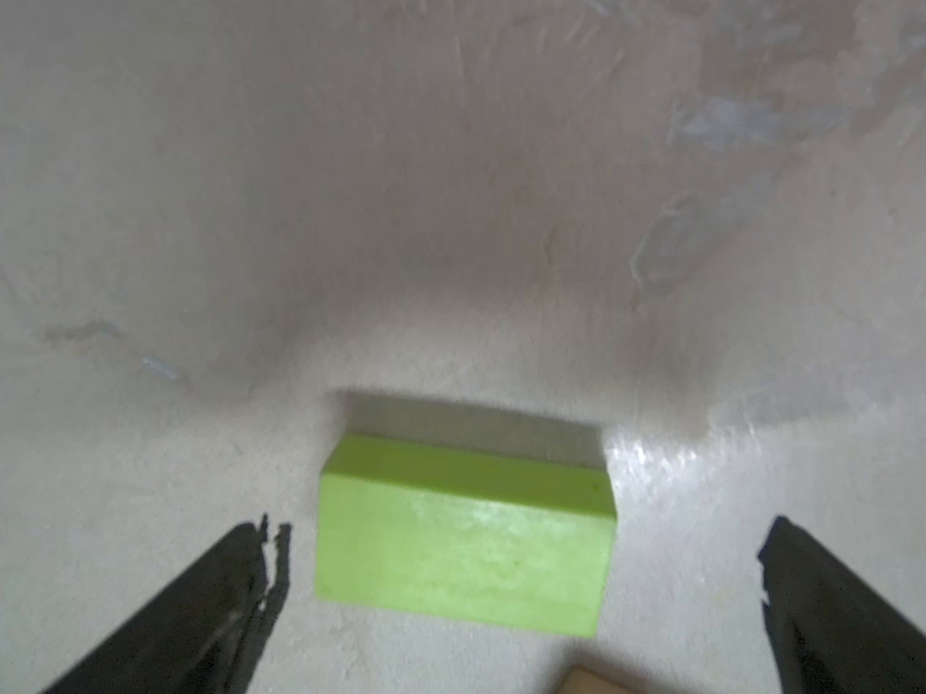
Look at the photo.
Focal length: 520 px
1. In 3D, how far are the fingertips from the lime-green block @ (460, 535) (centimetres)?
~1.6 cm
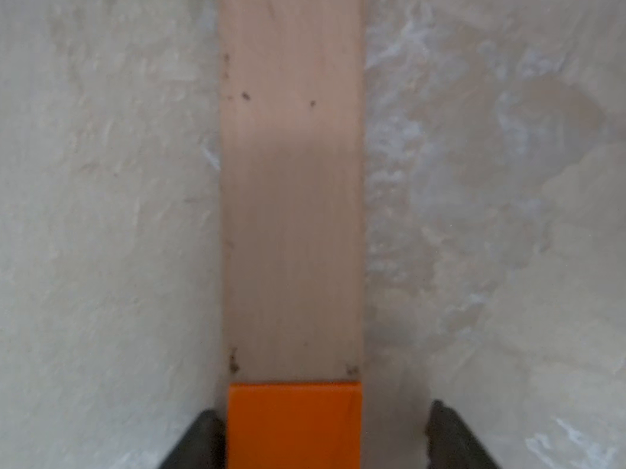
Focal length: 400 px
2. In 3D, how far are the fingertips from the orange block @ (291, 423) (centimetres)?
~1.7 cm
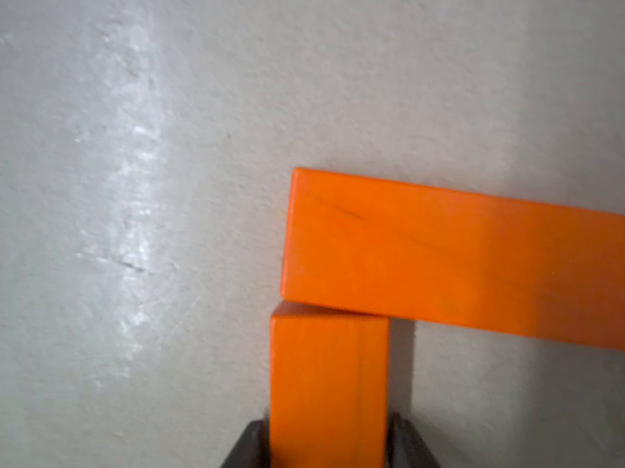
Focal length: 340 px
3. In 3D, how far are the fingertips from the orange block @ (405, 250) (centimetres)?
~5.8 cm
